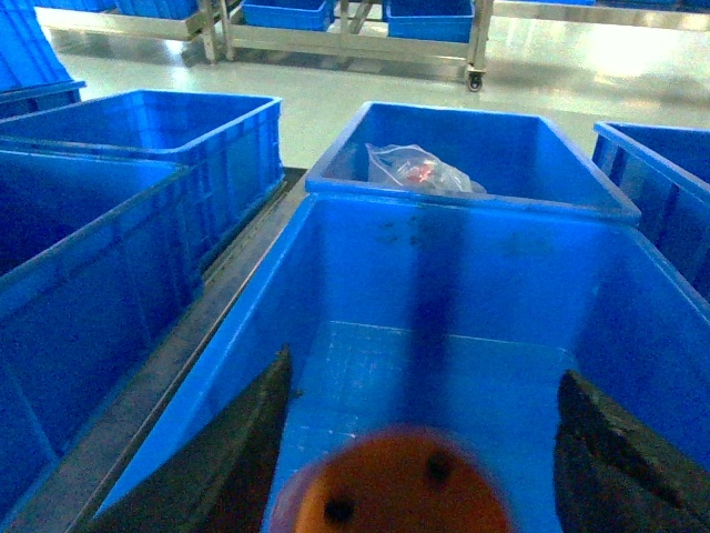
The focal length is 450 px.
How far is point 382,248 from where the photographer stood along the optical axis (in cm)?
46.7

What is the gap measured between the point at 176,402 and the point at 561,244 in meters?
0.378

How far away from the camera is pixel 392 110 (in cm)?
83.7

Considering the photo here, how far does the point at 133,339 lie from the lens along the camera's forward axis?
1.450 ft

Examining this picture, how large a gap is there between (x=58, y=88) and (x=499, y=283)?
3.038 feet

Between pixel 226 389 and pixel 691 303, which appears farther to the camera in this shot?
pixel 691 303

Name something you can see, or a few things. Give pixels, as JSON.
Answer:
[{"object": "orange cap", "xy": [388, 489]}, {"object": "crumpled clear plastic bag", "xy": [422, 172]}]

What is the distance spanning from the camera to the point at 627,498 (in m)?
0.070

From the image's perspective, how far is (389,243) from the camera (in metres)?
0.464

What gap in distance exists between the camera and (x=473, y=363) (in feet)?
1.549

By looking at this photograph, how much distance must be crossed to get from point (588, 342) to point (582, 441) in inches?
16.72

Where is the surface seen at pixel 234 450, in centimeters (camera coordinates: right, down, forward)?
(-2.1, 2.8, 7.1)

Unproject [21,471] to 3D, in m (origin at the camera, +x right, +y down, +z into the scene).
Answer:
(-0.247, 0.140, 0.320)

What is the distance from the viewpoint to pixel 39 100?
33.00 inches

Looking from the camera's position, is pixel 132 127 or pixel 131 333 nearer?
pixel 131 333

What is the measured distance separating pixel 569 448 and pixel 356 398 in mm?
351

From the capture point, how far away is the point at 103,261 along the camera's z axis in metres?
0.385
